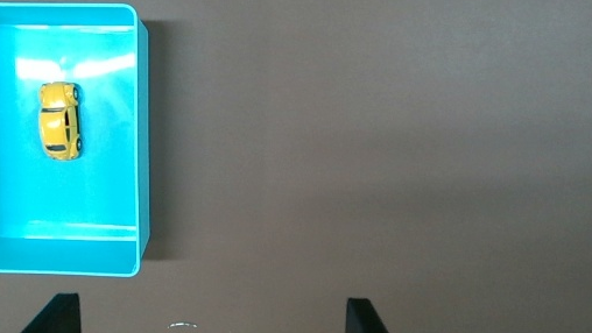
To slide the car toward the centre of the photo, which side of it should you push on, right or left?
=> left
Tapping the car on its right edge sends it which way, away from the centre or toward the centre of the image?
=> away from the centre
